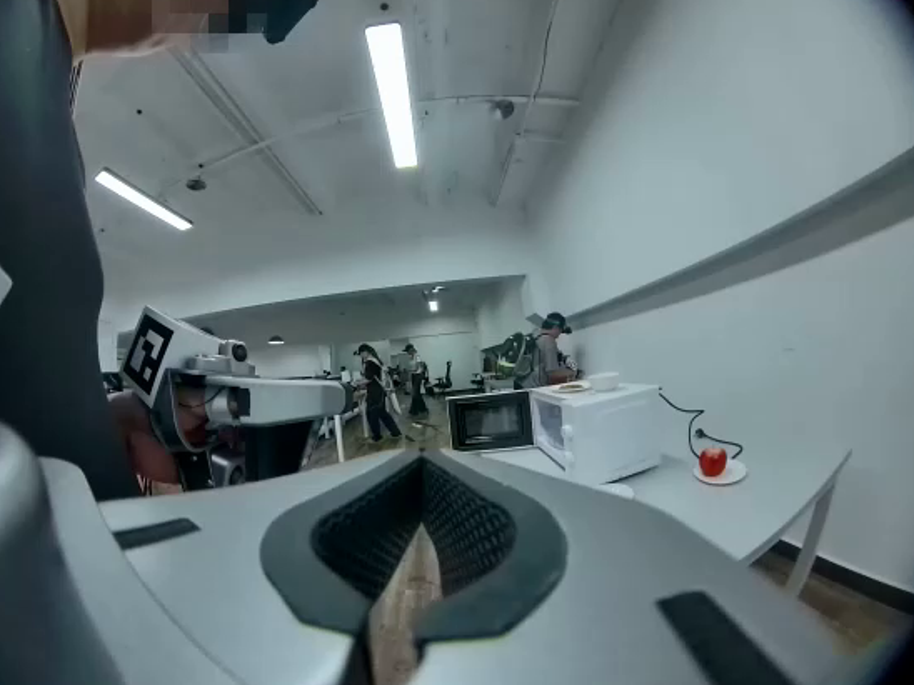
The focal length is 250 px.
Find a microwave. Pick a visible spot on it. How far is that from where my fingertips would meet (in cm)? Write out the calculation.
Where the fingertips would meet: pixel (412, 447), depth: about 10.7 cm
Microwave: pixel (486, 422), depth: about 103.6 cm
Forward = object depth - fingertip depth = 103.6 - 10.7 = 92.9 cm
Right of the fingertips: about 25.7 cm
Down from the fingertips: about 34.9 cm
Straight-line distance = sqrt(forward^2 + right^2 + down^2) = sqrt(92.9^2 + 25.7^2 + 34.9^2) = 102.5 cm
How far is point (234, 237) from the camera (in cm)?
335.5
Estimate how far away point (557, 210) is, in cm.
236.2
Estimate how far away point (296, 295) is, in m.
3.270
